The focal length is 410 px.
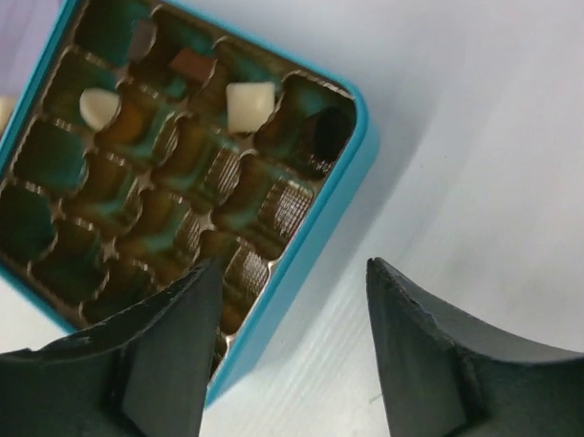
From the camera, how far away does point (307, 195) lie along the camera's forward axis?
23.8cm

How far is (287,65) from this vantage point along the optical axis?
0.645 feet

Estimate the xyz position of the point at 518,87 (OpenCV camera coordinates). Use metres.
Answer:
(0.119, -0.069, 0.215)

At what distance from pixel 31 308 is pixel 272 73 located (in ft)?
0.808

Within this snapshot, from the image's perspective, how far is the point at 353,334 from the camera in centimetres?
23.5

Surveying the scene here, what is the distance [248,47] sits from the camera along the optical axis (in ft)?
0.662

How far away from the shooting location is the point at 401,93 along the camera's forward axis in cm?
23.2

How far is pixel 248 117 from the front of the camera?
22.7 centimetres

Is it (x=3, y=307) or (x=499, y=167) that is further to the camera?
(x=3, y=307)

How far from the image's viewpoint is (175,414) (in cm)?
9.4

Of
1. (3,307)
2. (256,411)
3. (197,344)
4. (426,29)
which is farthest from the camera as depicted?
(3,307)

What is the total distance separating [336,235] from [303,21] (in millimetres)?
131

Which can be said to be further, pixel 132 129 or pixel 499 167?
pixel 132 129

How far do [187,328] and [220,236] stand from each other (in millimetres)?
119

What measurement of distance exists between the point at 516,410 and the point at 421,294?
0.174 ft

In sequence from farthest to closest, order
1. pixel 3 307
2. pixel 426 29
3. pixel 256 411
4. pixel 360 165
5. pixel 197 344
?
pixel 3 307 > pixel 256 411 > pixel 426 29 > pixel 360 165 > pixel 197 344

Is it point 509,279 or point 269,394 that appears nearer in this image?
point 509,279

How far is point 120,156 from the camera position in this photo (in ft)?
0.772

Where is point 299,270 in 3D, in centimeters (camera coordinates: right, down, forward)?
(0.4, 2.7, 21.8)

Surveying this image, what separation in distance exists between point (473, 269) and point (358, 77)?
12.5cm

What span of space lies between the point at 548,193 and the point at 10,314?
0.365 metres

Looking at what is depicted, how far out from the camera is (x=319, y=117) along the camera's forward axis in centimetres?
21.2

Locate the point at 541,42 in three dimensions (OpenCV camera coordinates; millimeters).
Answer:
(130, -92, 212)
